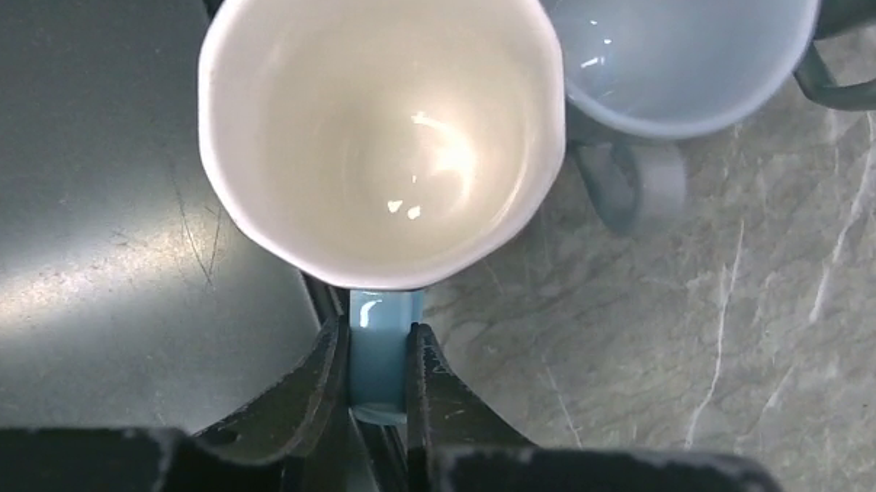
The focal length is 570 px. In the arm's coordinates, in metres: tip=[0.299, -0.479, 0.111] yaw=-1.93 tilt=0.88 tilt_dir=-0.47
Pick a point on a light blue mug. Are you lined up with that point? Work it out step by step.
Light blue mug: at (384, 121)
Where the gripper would land, going straight down: (368, 307)
Error right in the picture ~ -0.002 m
Error up in the picture ~ 0.056 m
Picture right, in the arm's axes = (cos(yaw), sin(yaw)) = (cos(-1.93), sin(-1.93)) = (-0.352, -0.936)
Picture up, in the arm's axes = (-sin(yaw), cos(yaw)) = (0.936, -0.352)
Move = error right * picture right + error up * picture up = -0.002 * (-0.352, -0.936) + 0.056 * (0.936, -0.352) = (0.053, -0.018) m
Goal = tip + move = (0.299, -0.479) + (0.053, -0.018) = (0.352, -0.497) m
Length of the move = sqrt(0.053**2 + (-0.018)**2) = 0.056 m
Lined up (within 0.02 m)? 0.056 >= 0.02, so no
